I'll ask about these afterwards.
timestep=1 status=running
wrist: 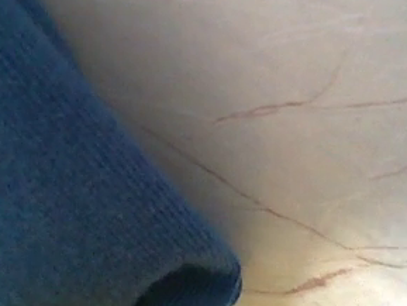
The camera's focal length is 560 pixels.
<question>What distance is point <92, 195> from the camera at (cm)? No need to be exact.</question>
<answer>7</answer>
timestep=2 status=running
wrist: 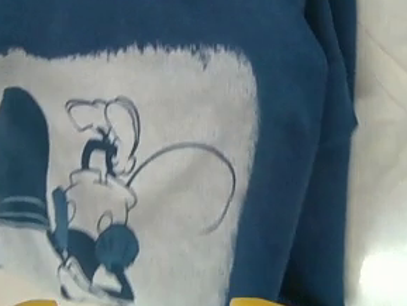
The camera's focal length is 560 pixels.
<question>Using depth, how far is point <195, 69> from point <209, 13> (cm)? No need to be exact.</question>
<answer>2</answer>
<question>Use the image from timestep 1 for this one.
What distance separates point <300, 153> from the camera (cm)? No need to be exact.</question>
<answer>7</answer>
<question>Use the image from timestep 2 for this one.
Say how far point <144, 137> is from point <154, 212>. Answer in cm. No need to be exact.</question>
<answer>3</answer>
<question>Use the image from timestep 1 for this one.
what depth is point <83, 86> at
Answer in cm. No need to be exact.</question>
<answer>7</answer>
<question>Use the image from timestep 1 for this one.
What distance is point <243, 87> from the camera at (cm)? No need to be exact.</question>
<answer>6</answer>
